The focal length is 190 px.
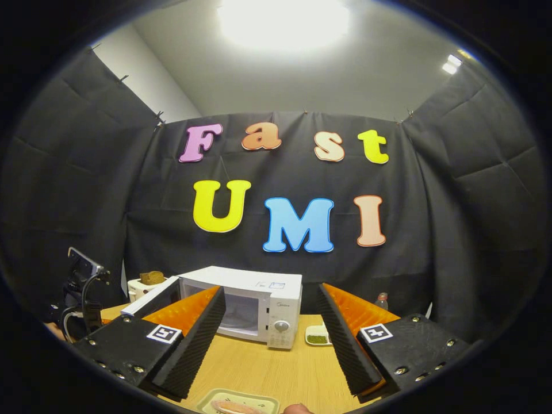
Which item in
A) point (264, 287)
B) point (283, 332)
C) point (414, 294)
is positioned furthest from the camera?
point (414, 294)

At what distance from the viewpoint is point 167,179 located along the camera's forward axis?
104.8 cm

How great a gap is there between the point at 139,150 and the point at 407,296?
6.855ft

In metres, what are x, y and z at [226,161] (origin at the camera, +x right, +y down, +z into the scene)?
(-0.297, -0.313, 1.051)

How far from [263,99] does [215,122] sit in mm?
1584

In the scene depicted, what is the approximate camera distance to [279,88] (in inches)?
81.41

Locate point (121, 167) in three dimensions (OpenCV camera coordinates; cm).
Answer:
(-109.8, -33.4, 94.4)

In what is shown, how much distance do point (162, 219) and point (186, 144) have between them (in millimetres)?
605

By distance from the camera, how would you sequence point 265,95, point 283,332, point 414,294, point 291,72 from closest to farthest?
point 283,332 < point 414,294 < point 291,72 < point 265,95

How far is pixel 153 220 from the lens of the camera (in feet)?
3.178

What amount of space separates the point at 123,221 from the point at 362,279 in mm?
1519

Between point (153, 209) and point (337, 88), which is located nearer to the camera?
point (153, 209)

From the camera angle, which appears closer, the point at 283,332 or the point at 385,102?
the point at 283,332

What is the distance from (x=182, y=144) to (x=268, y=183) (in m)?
0.721

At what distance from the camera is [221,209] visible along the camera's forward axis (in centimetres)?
96.6

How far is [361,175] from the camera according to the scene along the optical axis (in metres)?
0.959

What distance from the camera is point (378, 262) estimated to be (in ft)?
2.639

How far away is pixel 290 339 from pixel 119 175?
1.445m

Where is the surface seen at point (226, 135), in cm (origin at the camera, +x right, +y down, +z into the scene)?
(-32.5, -53.9, 110.8)

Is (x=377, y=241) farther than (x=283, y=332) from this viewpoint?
Yes

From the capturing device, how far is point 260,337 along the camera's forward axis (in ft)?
1.448

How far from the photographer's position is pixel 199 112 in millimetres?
2533

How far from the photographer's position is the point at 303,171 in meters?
0.994
